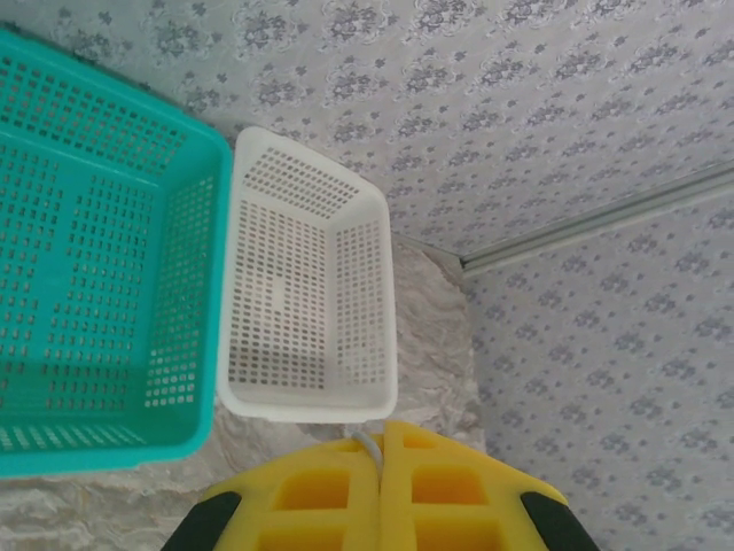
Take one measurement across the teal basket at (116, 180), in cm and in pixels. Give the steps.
Real size ≈ 36.2 cm
Edges: (115, 79), (115, 467)
Apparent size = 467 − 79 = 388 px
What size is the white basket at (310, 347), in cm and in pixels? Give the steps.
Real size ≈ 35.5 cm
Edges: (307, 148), (307, 421)
Apparent size = 421 − 148 = 273 px
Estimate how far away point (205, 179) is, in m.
0.516
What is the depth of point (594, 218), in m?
0.884
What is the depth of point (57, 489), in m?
0.407
